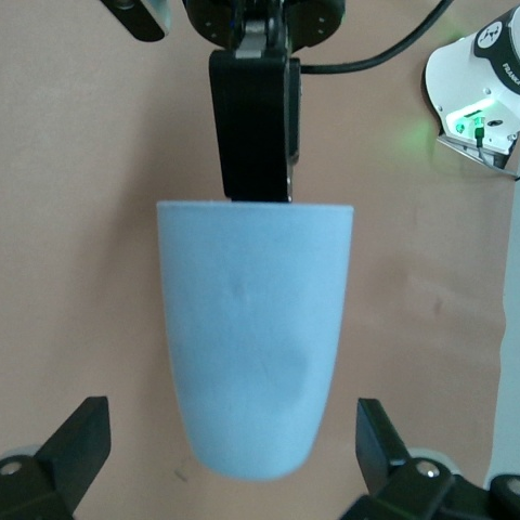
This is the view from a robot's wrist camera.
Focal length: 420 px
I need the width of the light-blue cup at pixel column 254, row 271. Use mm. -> Roughly 89 mm.
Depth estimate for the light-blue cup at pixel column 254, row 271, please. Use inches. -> That's 7.4 in.
